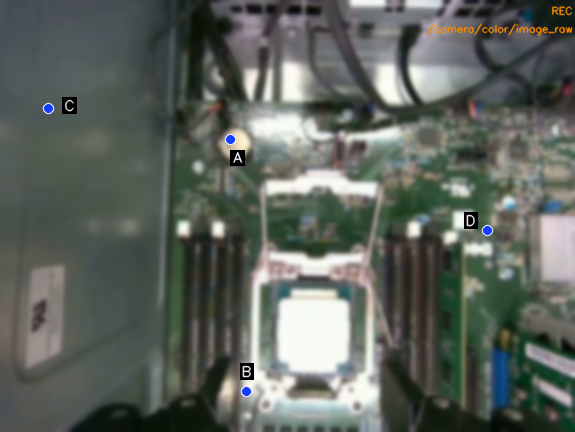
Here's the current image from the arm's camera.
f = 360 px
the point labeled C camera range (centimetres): 10.4
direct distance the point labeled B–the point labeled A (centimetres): 15.7
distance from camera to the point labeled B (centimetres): 21.9
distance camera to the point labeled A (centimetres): 22.4
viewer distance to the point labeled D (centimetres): 22.4
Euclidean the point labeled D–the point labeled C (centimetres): 23.5
